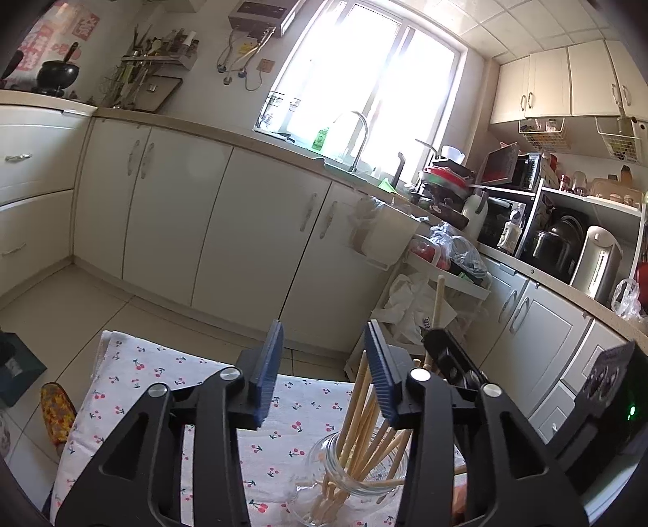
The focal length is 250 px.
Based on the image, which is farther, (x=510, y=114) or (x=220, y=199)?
(x=510, y=114)

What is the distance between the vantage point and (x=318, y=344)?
106.6cm

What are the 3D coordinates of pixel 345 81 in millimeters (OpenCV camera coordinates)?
(148, -1162, 1280)

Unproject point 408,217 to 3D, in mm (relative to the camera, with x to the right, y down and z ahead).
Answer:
(282, -151, 782)

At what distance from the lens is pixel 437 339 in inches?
5.93

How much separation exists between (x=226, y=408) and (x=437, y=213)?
1092 mm

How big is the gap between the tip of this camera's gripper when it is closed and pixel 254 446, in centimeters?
20.7

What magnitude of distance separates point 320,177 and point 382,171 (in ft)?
2.51

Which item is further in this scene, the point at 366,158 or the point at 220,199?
the point at 366,158

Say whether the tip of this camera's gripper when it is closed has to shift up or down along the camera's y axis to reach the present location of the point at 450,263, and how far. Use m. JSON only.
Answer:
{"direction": "up", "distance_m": 0.036}

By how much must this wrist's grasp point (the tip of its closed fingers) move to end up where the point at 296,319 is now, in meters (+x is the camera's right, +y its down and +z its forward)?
(-0.106, 0.195, 0.884)

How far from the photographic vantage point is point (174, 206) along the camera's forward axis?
0.80 metres

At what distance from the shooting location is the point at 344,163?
1.35 metres

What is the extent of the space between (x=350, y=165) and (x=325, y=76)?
637 millimetres

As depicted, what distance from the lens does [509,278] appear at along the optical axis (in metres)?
0.79

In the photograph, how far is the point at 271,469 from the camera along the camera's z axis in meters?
0.20

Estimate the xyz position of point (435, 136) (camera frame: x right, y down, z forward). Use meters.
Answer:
(0.787, -0.884, 1.440)

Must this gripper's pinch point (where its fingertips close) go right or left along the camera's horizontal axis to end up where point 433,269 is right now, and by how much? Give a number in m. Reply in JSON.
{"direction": "right", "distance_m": 0.349}

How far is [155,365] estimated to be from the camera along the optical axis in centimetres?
25.3

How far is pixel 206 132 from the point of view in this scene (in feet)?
2.41

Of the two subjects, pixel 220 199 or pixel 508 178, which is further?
pixel 508 178

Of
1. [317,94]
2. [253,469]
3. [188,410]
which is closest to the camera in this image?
[188,410]

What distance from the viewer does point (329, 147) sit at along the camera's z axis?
136.3 cm

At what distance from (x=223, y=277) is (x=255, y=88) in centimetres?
108.1

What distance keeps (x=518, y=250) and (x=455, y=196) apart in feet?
1.45

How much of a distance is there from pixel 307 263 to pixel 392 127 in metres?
1.13

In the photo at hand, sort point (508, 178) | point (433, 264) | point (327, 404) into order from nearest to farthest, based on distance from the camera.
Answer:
point (327, 404) < point (433, 264) < point (508, 178)
